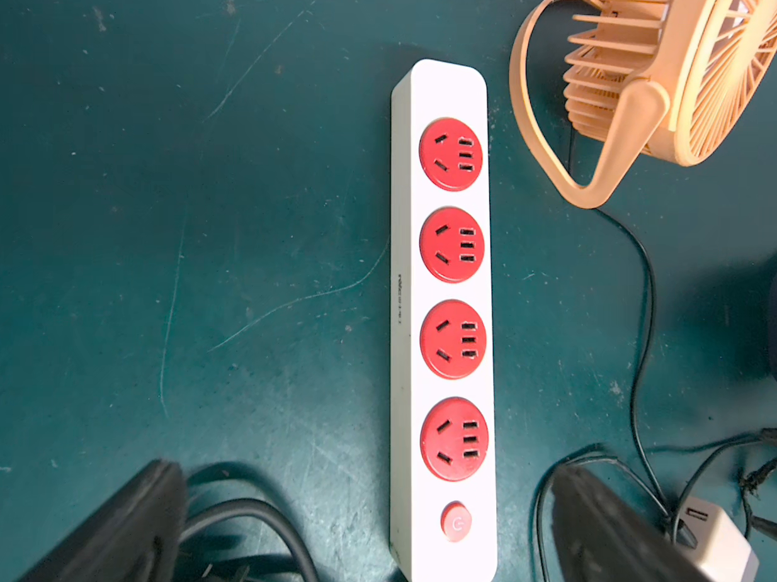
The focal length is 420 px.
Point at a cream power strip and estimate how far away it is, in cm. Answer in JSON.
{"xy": [444, 327], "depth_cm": 20.4}
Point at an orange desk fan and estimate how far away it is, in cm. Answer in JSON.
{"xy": [686, 26], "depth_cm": 17.4}
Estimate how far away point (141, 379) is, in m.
0.191
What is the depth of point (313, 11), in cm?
23.4
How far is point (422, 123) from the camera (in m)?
0.216
